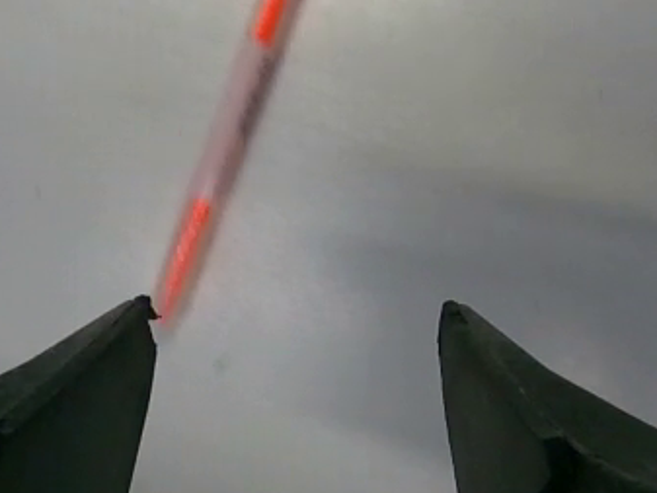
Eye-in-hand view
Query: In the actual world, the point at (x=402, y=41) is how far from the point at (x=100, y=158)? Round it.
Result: 4 inches
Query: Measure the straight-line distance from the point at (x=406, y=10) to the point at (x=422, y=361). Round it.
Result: 4 inches
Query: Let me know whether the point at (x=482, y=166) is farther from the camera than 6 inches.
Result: Yes
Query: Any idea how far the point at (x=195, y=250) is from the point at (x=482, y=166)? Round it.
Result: 4 inches
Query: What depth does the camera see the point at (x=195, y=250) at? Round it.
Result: 9 inches
